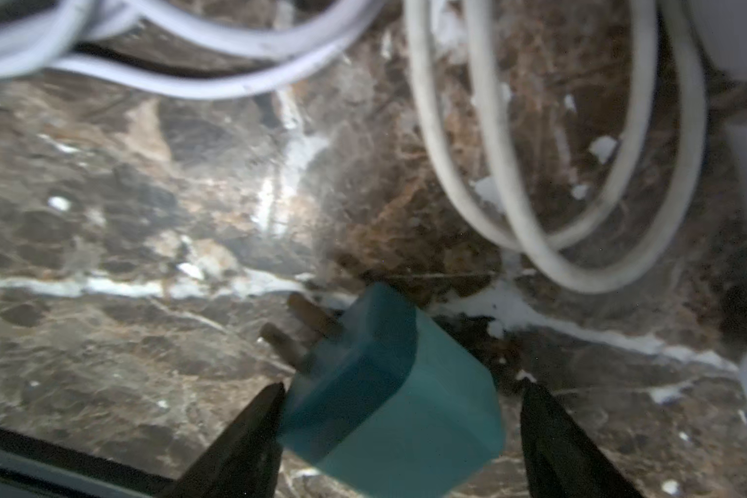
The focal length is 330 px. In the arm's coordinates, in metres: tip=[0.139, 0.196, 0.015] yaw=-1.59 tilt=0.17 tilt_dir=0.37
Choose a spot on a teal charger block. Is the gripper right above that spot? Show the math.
Teal charger block: at (393, 421)
Where the gripper would land: (402, 400)
Offset right in the picture ≈ -0.001 m
Offset up in the picture ≈ 0.012 m, ignoring height (the point only appears below the landing spot because of the viewpoint)
Picture right, in the arm's axes = (cos(yaw), sin(yaw)) = (cos(-1.59), sin(-1.59)) = (-0.019, -1.000)
Picture up, in the arm's axes = (-sin(yaw), cos(yaw)) = (1.000, -0.019)
Move = offset right × picture right + offset up × picture up = -0.001 × (-0.019, -1.000) + 0.012 × (1.000, -0.019) = (0.012, 0.001) m
Goal = tip + move = (0.139, 0.196) + (0.012, 0.001) = (0.151, 0.197) m
Length of the move = √(0.012² + 0.001²) = 0.012 m
Lined up (within 0.02 m)? 0.012 < 0.02, so yes
